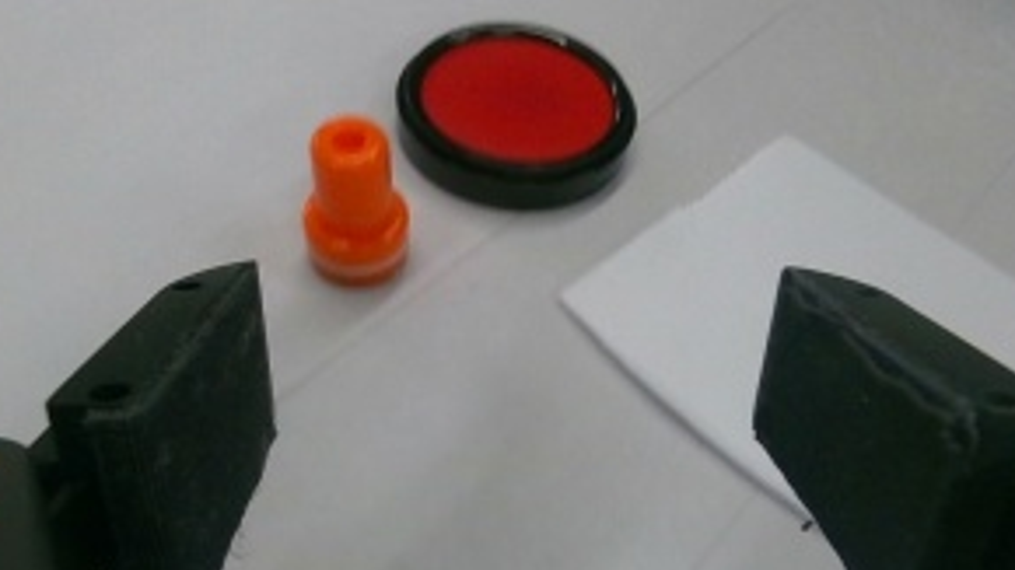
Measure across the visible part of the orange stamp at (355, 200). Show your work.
Physical size ~ 3.9 cm
Edge pixels: (355, 117), (355, 285)
Size in the image = 285 - 117 = 168 px
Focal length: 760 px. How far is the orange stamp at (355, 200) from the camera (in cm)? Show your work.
Distance = focal length * physical size / size in the image = 760 * 3.9 / 168 = 17.6 cm
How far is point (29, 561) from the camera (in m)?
0.061
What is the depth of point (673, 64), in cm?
25.0
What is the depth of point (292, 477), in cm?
16.1
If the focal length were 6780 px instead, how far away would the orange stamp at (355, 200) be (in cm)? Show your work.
Distance = focal length * physical size / size in the image = 6780 * 3.9 / 168 = 157.4 cm
